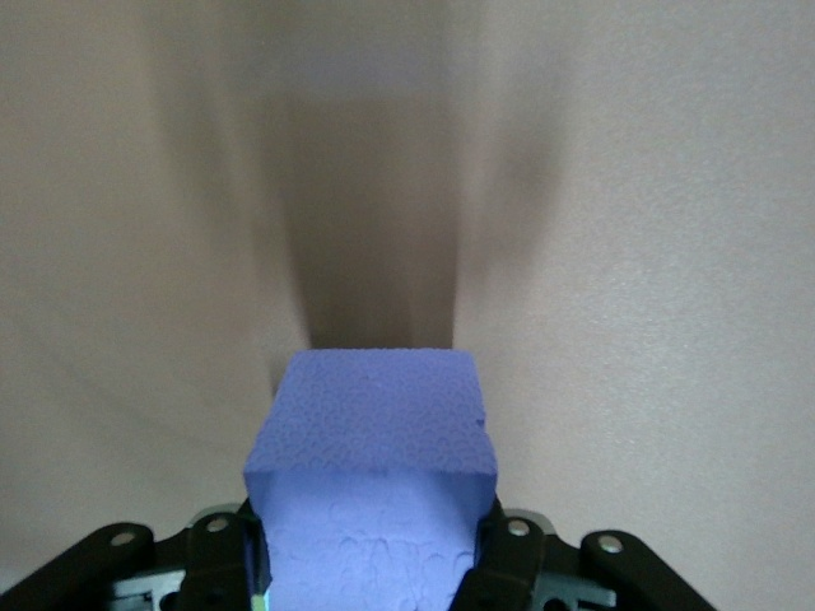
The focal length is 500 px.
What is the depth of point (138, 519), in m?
0.30
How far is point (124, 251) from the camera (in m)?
0.22
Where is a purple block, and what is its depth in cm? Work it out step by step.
Position in the image: (372, 470)
Edge pixels: (246, 479), (496, 479)
Span in the image = 496 − 246 = 250 px
True span ≈ 5.8 cm
Distance = focal length × true span / span in the image = 500 × 5.8 / 250 = 11.6 cm
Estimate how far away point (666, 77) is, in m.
0.15
